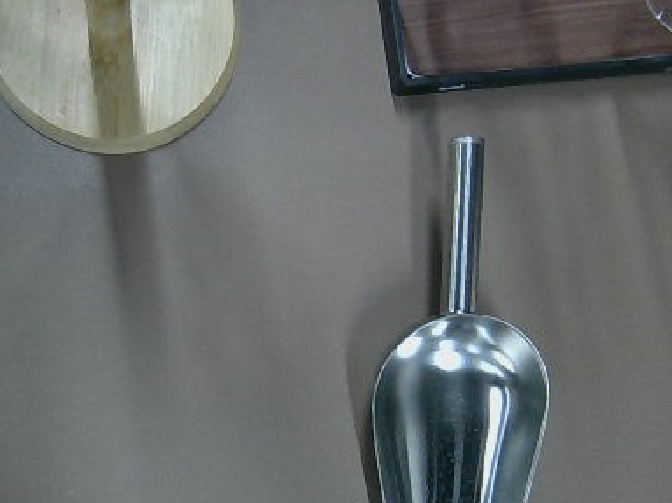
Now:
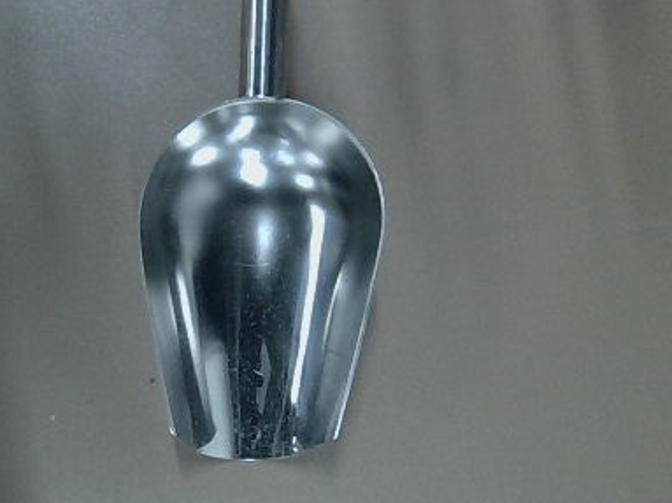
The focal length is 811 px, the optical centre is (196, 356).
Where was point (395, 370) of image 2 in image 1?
[541, 498]
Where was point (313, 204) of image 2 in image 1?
[495, 383]
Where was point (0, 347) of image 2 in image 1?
[250, 482]
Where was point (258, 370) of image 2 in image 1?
[450, 502]
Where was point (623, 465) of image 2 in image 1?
out of view
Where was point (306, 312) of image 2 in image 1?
[487, 460]
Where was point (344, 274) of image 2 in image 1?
[516, 432]
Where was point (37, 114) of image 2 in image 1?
[276, 306]
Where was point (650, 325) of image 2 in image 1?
out of view
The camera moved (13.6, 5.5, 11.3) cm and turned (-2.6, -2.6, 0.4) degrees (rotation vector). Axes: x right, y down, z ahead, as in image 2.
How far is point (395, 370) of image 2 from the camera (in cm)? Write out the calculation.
Same point in image 1: (541, 498)
Lens distortion: small
With the camera's turn undone = (541, 498) rotated by (2.6, 2.6, -0.4) degrees = (584, 460)
Disparity in x = 584 - 395 = 189 px
Pixels from centre = 584 - 196 = 388 px
Depth = (focal length × move right - pixels from centre × move ahead) / disparity = (811 × 13.6 - 388 × 11.3) / 189 = (11029.6 - 4384.4) / 189 = 6645.2 / 189 = 35.2 cm
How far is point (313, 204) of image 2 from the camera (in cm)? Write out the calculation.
Same point in image 1: (495, 383)
Lens distortion: small
With the camera's turn undone = (495, 383) rotated by (2.6, 2.6, -0.4) degrees = (537, 344)
Disparity in x = 537 - 313 = 224 px
Pixels from centre = 537 - 196 = 341 px
Depth = (focal length × move right - pixels from centre × move ahead) / disparity = (811 × 13.6 - 341 × 11.3) / 224 = (11029.6 - 3853.3) / 224 = 7176.3 / 224 = 32.0 cm
